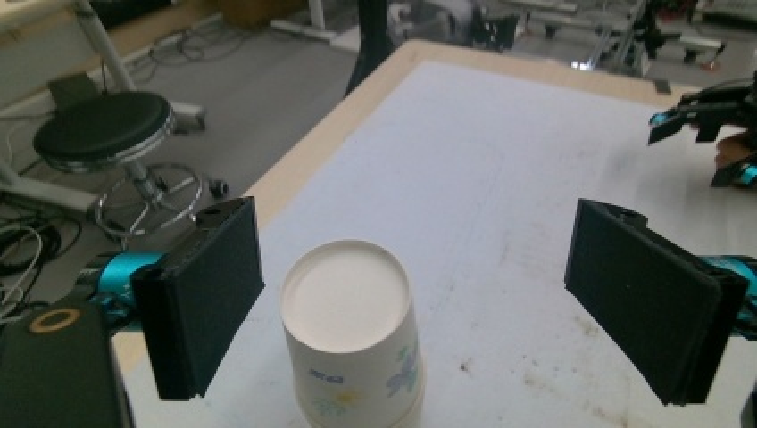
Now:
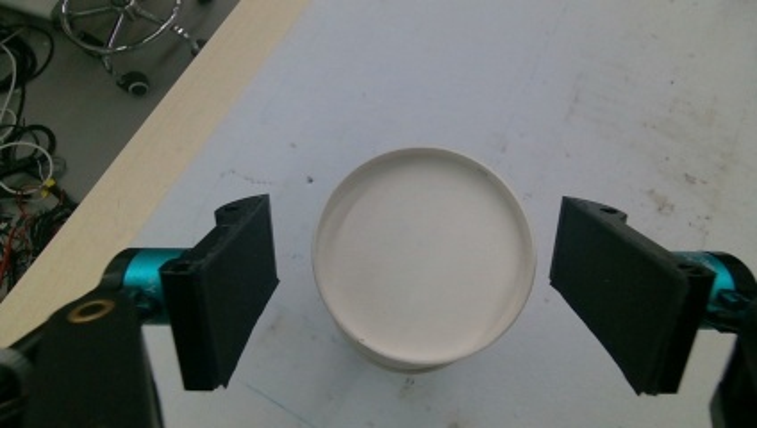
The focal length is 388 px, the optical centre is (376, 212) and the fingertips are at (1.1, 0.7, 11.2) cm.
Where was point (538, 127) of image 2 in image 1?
[478, 270]
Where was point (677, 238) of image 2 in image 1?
[606, 356]
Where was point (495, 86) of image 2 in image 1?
[442, 241]
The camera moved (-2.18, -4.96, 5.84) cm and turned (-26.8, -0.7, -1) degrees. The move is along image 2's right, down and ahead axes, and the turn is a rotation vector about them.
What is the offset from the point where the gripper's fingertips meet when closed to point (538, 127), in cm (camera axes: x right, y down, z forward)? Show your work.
Match in image 1: (478, 270)
Lens distortion: small
With the camera's turn undone = (478, 270) rotated by (26.8, 0.7, 1) degrees = (488, 86)
Shift in x = 488 - 538 = -50 px
Pixels from centre = 488 - 376 = 112 px
Depth = (focal length * move right - pixels from centre * move ahead) / shift = (388 * (-2.18) - 112 * 5.84) / (-50) = (-845.84 - 654.08) / (-50) = -1499.92 / (-50) = 30.0 cm
Right of the camera = (x - centre x) * depth / focal length = (538 - 376) * 30.0 / 388 = 12.5 cm
Down from the camera = (y - centre y) * depth / focal length = (127 - 212) * 30.0 / 388 = -6.6 cm
From the fingertips = (right, down, depth) - fingertips = (12.5, -6.6, 30.0) - (1.1, 0.7, 11.2) = (11.4, -7.3, 18.8) cm
Between the fingers? no
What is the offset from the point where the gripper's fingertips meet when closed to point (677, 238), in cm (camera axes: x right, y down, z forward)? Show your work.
Match in image 1: (606, 356)
Lens distortion: small
With the camera's turn undone = (606, 356) rotated by (26.8, 0.7, 1) degrees = (598, 172)
Shift in x = 598 - 677 = -79 px
Pixels from centre = 598 - 376 = 222 px
Depth = (focal length * move right - pixels from centre * move ahead) / shift = (388 * (-2.18) - 222 * 5.84) / (-79) = (-845.84 - 1296.48) / (-79) = -2142.32 / (-79) = 27.1 cm
Right of the camera ~ 21.3 cm
Down from the camera ~ 1.8 cm
From the fingertips = (right, down, depth) - fingertips = (21.3, 1.8, 27.1) - (1.1, 0.7, 11.2) = (20.2, 1.1, 15.9) cm
Between the fingers? no
